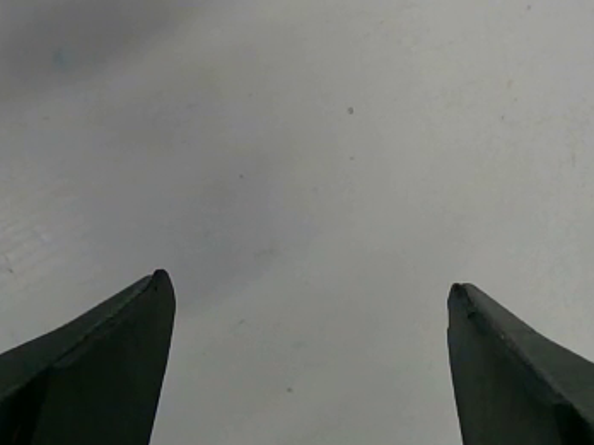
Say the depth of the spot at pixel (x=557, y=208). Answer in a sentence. The estimated depth of the spot at pixel (x=557, y=208) from the camera is 16.1 in.
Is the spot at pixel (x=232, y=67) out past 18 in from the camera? No.
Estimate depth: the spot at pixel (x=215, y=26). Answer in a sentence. The distance between the camera and the spot at pixel (x=215, y=26) comes out to 10.6 in.
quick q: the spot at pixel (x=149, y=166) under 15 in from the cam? Yes.
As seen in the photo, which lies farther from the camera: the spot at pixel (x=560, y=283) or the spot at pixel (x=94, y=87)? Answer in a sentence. From the camera's viewpoint, the farther of the spot at pixel (x=560, y=283) and the spot at pixel (x=94, y=87) is the spot at pixel (x=560, y=283).
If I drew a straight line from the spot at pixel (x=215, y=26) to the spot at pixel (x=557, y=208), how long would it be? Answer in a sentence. The segment joining the spot at pixel (x=215, y=26) and the spot at pixel (x=557, y=208) has a length of 9.8 in.
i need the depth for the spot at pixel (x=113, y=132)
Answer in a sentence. The spot at pixel (x=113, y=132) lies at roughly 10.3 in from the camera.
